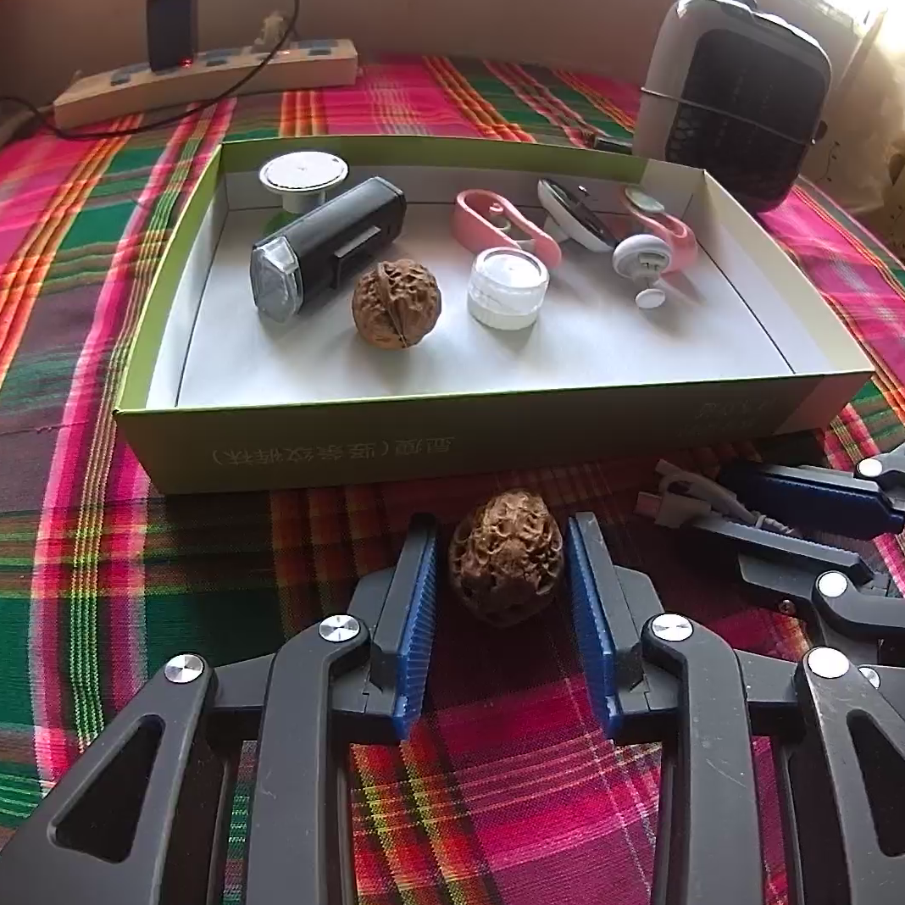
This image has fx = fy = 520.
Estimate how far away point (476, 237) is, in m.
0.202
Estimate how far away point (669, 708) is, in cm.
6.4
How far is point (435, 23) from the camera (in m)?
0.418
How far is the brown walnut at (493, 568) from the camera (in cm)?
11.1
